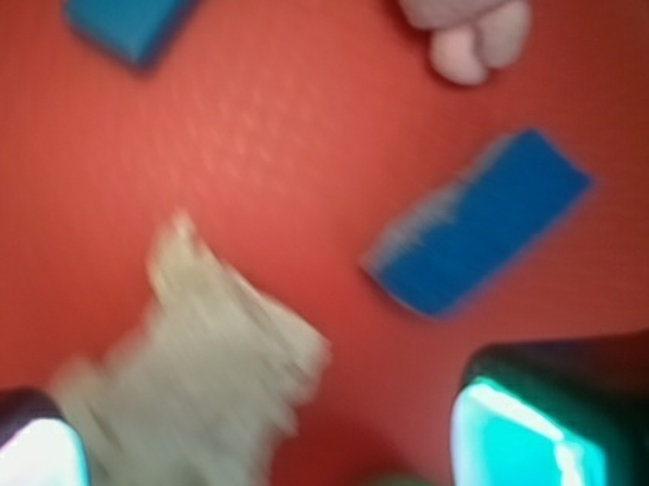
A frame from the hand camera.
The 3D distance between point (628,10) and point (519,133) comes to 7.3 cm.
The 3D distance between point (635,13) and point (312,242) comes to 14.4 cm.
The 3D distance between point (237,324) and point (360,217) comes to 5.5 cm.
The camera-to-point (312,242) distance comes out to 16.6 cm.
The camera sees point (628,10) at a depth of 18.4 cm.
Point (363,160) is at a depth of 16.8 cm.
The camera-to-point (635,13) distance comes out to 18.4 cm.
